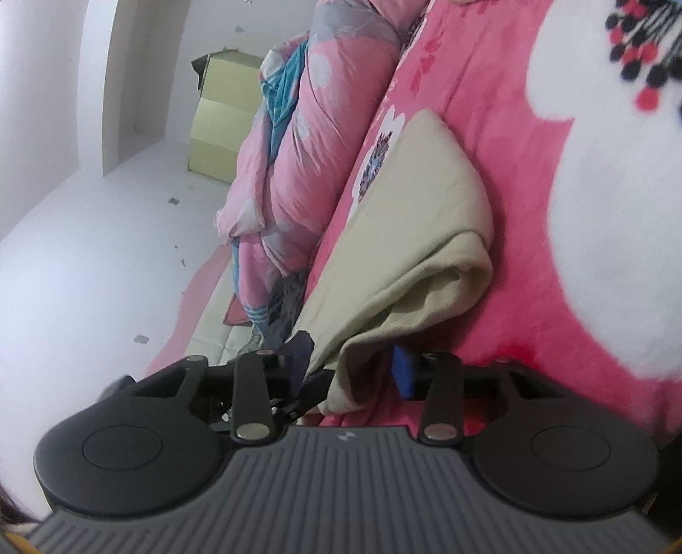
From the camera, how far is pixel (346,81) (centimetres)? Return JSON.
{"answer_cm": 68.0}
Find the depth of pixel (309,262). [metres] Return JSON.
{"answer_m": 0.988}
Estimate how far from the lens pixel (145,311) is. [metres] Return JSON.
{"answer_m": 1.588}
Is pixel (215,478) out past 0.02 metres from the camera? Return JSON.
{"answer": true}
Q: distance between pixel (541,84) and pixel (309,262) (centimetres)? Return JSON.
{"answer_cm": 89.3}
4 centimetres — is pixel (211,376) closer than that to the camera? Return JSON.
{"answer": false}
